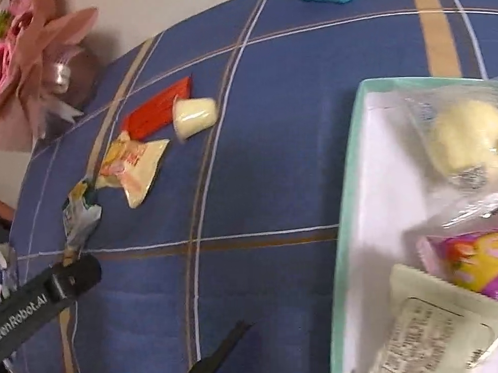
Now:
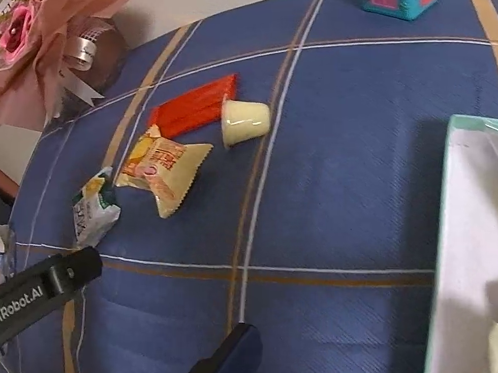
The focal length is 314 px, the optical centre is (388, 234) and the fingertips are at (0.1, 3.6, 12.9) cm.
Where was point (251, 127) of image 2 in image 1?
[200, 120]
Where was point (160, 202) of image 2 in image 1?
[130, 195]
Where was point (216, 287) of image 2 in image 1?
[176, 261]
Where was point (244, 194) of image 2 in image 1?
[197, 178]
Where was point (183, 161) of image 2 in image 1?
[145, 157]
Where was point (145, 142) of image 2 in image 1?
[116, 146]
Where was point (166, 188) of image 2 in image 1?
[134, 182]
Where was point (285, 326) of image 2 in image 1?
[230, 287]
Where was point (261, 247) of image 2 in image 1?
[210, 221]
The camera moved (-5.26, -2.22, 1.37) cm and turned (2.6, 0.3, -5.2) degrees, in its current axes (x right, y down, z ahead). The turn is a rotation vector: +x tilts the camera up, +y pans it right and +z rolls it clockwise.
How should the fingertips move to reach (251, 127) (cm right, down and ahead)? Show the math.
Match in image 1: (200, 120)
Lens distortion: too large to triangulate
Estimated depth ≈ 22.0 cm
Right of the camera ≈ -10.8 cm
Down from the camera ≈ -8.4 cm
From the fingertips = (right, down, depth) − fingertips = (-10.8, -8.4, 22.0) − (0.1, 3.6, 12.9) = (-10.9, -12.0, 9.1) cm
Between the fingers? no
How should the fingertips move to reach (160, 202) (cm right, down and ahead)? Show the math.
Match in image 1: (130, 195)
Lens distortion: too large to triangulate
Estimated depth ≈ 19.0 cm
Right of the camera ≈ -17.2 cm
Down from the camera ≈ -2.4 cm
From the fingertips = (right, down, depth) − fingertips = (-17.2, -2.4, 19.0) − (0.1, 3.6, 12.9) = (-17.3, -6.0, 6.1) cm
Between the fingers? no
